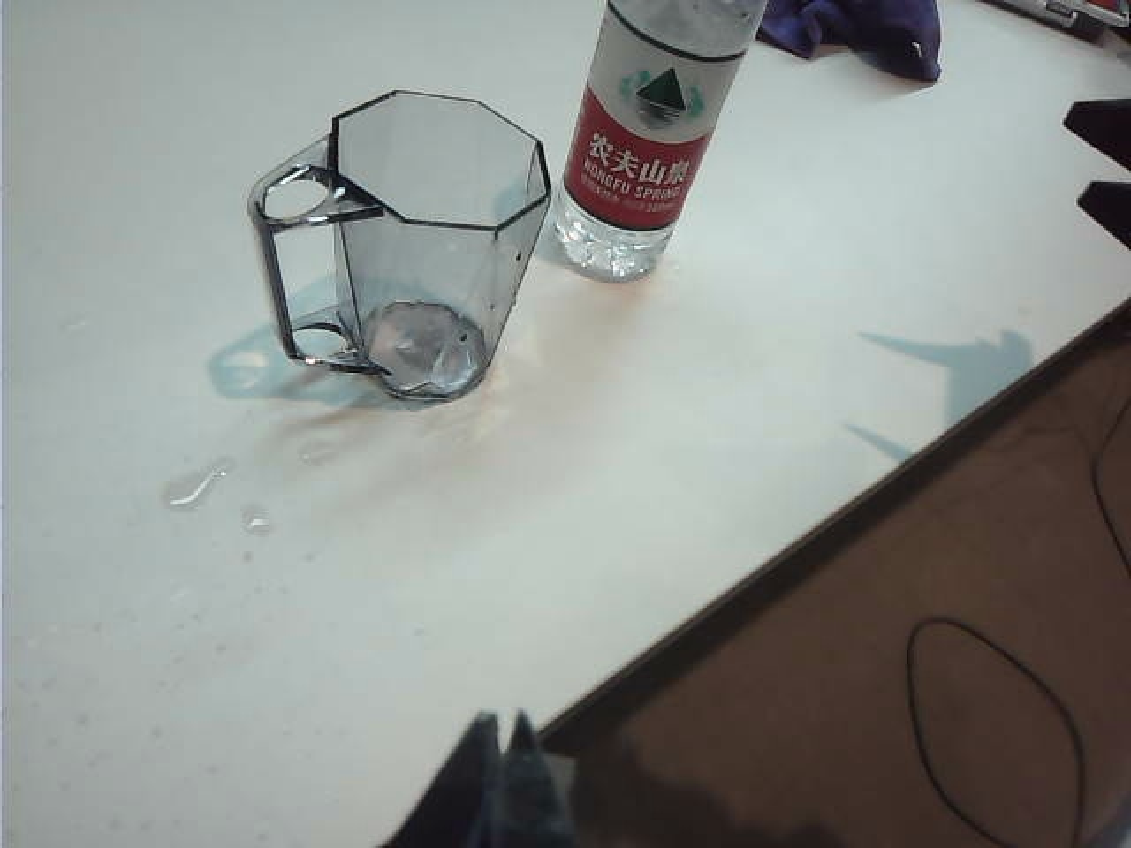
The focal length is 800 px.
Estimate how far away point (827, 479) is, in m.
0.380
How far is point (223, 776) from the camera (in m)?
0.249
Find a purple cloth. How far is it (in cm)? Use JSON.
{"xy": [896, 30], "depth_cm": 63.9}
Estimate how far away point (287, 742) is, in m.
0.259
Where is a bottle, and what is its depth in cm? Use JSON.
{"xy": [668, 53], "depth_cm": 33.3}
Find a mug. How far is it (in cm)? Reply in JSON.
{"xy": [433, 204], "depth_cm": 34.4}
